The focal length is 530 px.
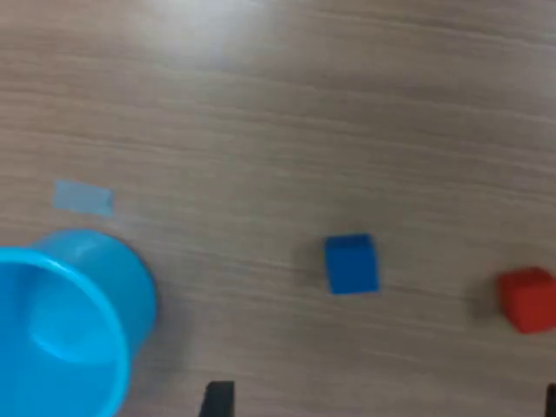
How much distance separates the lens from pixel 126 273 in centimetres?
28.1

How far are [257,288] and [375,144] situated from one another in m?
0.107

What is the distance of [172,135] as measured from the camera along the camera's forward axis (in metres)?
0.297

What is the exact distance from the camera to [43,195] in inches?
12.13

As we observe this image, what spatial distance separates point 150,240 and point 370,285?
0.421 ft

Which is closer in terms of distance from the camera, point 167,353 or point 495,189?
point 495,189

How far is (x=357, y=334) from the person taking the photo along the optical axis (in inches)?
12.36

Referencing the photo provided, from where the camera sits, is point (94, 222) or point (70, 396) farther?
point (94, 222)

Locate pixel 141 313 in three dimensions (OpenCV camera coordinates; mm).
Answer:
(-71, 54, 278)

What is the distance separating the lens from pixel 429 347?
1.027 ft

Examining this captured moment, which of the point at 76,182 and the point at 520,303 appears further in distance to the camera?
the point at 76,182

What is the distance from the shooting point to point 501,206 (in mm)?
294

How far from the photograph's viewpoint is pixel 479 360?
12.31 inches

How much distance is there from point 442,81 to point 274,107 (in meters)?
0.090

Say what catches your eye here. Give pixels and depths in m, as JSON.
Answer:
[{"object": "red cube", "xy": [527, 300], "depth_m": 0.277}, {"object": "blue cube", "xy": [352, 263], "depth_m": 0.277}, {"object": "light blue cup", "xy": [61, 322], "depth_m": 0.317}]

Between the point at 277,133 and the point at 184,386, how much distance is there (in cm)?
16.4

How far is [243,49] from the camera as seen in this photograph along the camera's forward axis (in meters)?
0.285

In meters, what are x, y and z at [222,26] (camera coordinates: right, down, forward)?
(-0.029, -0.098, 0.283)
